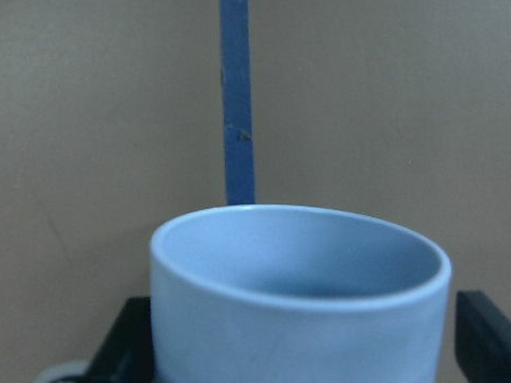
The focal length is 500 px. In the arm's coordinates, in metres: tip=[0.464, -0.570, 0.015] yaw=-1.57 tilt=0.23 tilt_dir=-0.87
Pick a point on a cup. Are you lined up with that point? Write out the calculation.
Cup: pixel (273, 307)
Where the gripper would land: (301, 306)
Error right in the picture: about -0.017 m
Error up in the picture: about 0.015 m
Picture right, in the arm's axes = (cos(yaw), sin(yaw)) = (cos(-1.57), sin(-1.57)) = (0.001, -1.000)
Picture up, in the arm's axes = (-sin(yaw), cos(yaw)) = (1.000, 0.001)
Move = error right * picture right + error up * picture up = -0.017 * (0.001, -1.000) + 0.015 * (1.000, 0.001) = (0.015, 0.017) m
New position = tip + move = (0.464, -0.570) + (0.015, 0.017) = (0.479, -0.553) m
Length of the move = sqrt(0.015^2 + 0.017^2) = 0.023 m
Lined up (within 0.02 m)? 0.023 >= 0.02, so no
